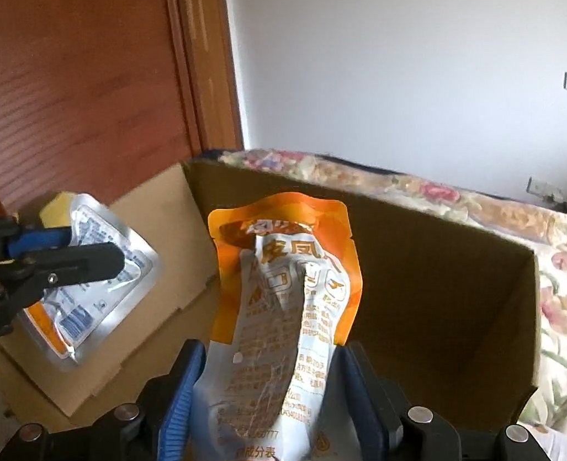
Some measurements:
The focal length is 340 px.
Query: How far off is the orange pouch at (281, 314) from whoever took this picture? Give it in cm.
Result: 10.5 centimeters
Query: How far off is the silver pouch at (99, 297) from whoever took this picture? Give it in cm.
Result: 15.4 centimeters
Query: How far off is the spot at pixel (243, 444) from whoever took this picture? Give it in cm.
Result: 7.3 centimeters
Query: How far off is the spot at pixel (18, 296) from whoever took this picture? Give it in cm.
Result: 9.8 centimeters
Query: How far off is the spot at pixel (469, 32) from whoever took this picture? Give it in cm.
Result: 124.2 centimeters
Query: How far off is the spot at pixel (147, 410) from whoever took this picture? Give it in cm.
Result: 7.3 centimeters
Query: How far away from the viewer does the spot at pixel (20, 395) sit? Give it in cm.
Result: 14.6 centimeters
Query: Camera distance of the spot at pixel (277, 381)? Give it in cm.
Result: 8.8 centimeters
